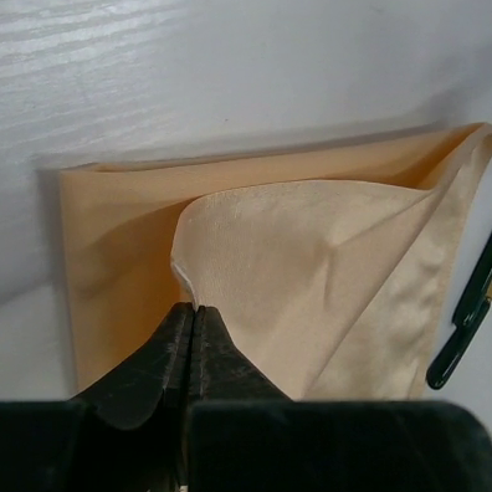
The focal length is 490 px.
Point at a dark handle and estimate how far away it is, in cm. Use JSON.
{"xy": [452, 352], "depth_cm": 36.3}
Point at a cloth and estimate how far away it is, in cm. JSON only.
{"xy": [319, 251], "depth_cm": 23.1}
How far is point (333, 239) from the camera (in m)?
0.23
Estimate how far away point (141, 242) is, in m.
0.18
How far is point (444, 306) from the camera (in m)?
0.35
